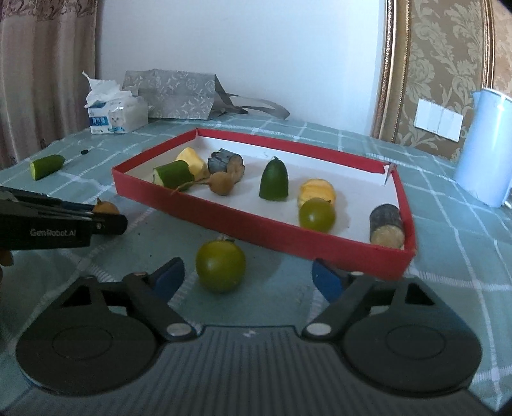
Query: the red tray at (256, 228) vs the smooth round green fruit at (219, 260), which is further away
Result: the red tray
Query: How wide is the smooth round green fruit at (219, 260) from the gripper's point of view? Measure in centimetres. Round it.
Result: about 3 centimetres
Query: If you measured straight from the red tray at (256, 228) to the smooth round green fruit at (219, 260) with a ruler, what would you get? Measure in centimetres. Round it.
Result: about 5 centimetres
